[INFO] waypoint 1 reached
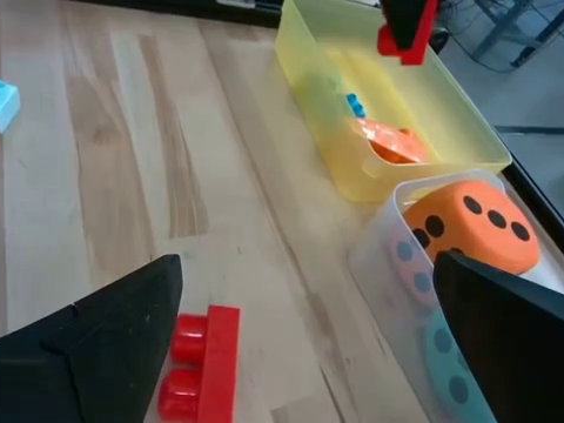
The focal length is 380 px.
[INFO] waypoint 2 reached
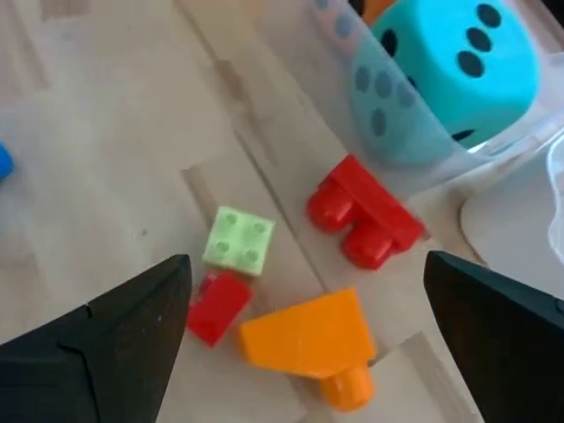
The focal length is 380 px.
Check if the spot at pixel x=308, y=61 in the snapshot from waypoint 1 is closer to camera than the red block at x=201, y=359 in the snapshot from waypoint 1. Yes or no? No.
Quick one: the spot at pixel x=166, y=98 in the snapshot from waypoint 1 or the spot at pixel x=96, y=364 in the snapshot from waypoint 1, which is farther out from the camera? Comparing the spot at pixel x=166, y=98 in the snapshot from waypoint 1 and the spot at pixel x=96, y=364 in the snapshot from waypoint 1, the more distant object is the spot at pixel x=166, y=98 in the snapshot from waypoint 1.
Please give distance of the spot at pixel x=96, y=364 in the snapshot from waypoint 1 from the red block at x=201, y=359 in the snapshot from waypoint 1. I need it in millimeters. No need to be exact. The actual distance between the spot at pixel x=96, y=364 in the snapshot from waypoint 1 and the red block at x=201, y=359 in the snapshot from waypoint 1 is close to 161 millimetres.
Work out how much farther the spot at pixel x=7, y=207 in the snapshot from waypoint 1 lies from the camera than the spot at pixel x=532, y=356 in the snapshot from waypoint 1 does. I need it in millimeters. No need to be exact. Seen from the camera, the spot at pixel x=7, y=207 in the snapshot from waypoint 1 lies further off than the spot at pixel x=532, y=356 in the snapshot from waypoint 1 by about 172 millimetres.
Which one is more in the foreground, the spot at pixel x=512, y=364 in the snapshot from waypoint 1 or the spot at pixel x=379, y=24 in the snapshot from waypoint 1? Between the spot at pixel x=512, y=364 in the snapshot from waypoint 1 and the spot at pixel x=379, y=24 in the snapshot from waypoint 1, the one that comes first in depth is the spot at pixel x=512, y=364 in the snapshot from waypoint 1.
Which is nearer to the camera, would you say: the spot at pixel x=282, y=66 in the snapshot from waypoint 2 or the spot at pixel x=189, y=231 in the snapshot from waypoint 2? Between the spot at pixel x=282, y=66 in the snapshot from waypoint 2 and the spot at pixel x=189, y=231 in the snapshot from waypoint 2, the lens is nearest to the spot at pixel x=189, y=231 in the snapshot from waypoint 2.
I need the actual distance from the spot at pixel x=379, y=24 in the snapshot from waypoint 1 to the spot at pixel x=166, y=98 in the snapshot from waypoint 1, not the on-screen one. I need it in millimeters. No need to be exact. The distance separating the spot at pixel x=379, y=24 in the snapshot from waypoint 1 and the spot at pixel x=166, y=98 in the snapshot from waypoint 1 is roughly 333 millimetres.
